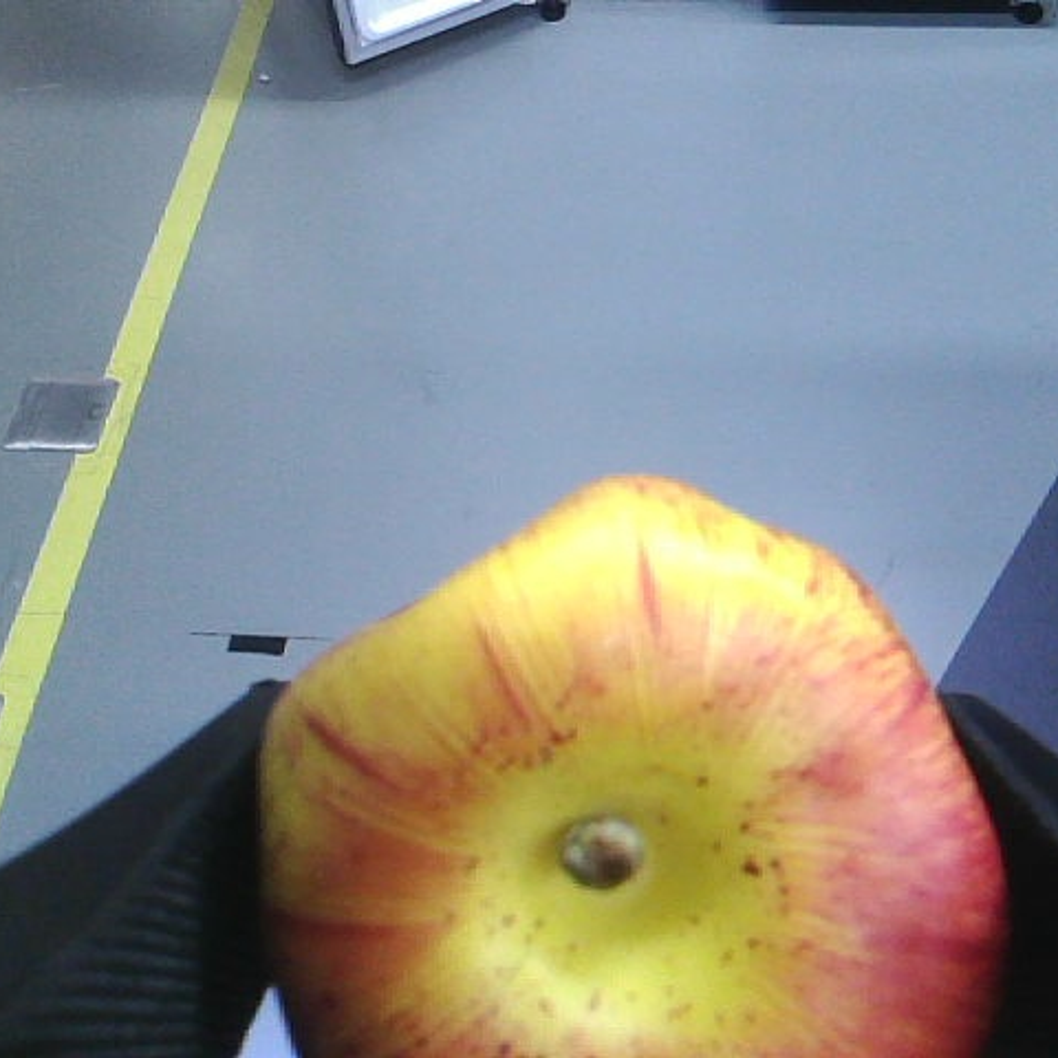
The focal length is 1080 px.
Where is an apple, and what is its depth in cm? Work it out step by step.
Location: (633, 794)
Edges: (261, 767), (966, 767)
Size in pixels = 966 - 261 = 705 px
Physical size: about 6.2 cm
Depth = focal length * physical size / size in pixels = 1080 * 6.2 / 705 = 9.5 cm
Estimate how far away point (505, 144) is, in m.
1.702
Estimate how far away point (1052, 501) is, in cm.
77.9
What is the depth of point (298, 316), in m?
1.503
